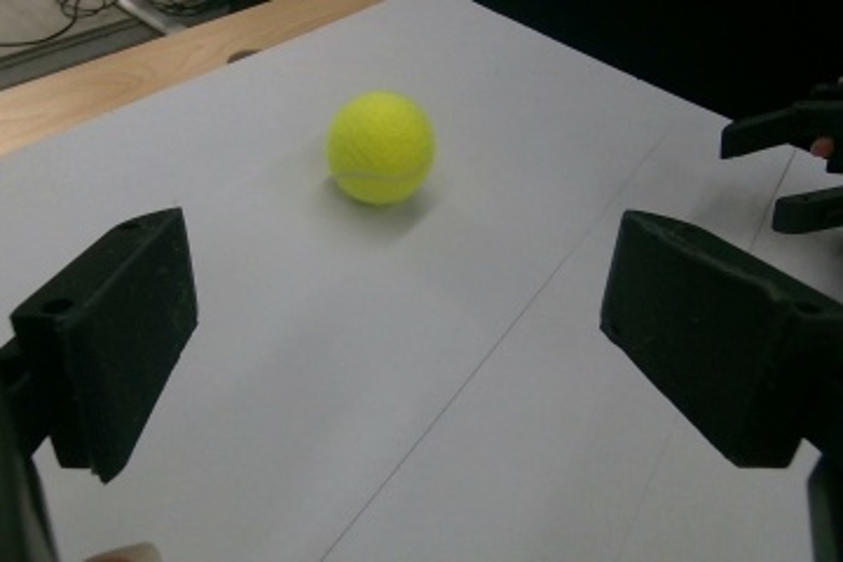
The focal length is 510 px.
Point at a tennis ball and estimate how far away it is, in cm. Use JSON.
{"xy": [380, 136], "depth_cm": 28.0}
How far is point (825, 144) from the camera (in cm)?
31.9
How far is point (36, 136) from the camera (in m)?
0.360
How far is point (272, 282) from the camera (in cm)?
27.4
